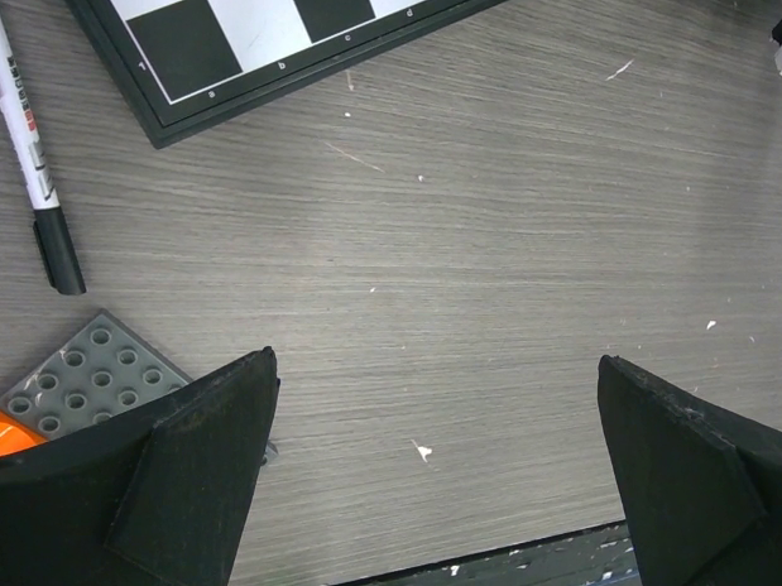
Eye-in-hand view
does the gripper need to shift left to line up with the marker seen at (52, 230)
Yep.
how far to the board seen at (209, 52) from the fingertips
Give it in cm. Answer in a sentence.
Right now, the board seen at (209, 52) is 19.0 cm from the gripper tips.
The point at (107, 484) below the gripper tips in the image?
Yep.
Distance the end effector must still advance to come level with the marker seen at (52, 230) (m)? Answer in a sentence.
Ignoring sideways offset, the marker seen at (52, 230) is ahead of the fingertips along the gripper's axis by 0.100 m.
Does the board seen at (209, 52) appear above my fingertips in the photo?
Yep.
